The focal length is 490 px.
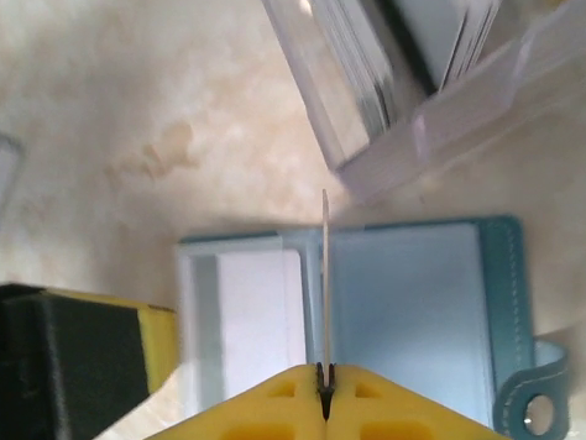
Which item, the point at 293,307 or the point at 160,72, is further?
the point at 160,72

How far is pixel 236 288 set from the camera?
22.6 centimetres

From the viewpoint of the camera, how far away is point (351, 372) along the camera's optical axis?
86 mm

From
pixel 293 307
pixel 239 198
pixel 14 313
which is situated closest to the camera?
pixel 14 313

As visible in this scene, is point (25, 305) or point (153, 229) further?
point (153, 229)

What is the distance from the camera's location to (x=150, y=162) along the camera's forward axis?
27.0cm

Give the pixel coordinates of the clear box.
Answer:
(461, 118)

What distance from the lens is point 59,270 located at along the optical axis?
0.321 m

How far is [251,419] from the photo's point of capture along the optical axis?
0.237ft

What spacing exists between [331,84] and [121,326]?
0.129 m

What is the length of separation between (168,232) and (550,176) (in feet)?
0.607

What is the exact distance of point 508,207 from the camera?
0.162 metres

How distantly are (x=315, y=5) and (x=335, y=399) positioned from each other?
4.39 inches

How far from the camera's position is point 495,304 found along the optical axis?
0.159 m

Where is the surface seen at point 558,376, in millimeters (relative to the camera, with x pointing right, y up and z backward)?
(78, -46, -138)

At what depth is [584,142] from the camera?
0.486 ft

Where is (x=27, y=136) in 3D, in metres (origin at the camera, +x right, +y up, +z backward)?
(-0.183, 0.058, -0.346)

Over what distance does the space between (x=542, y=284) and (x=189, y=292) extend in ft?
0.538
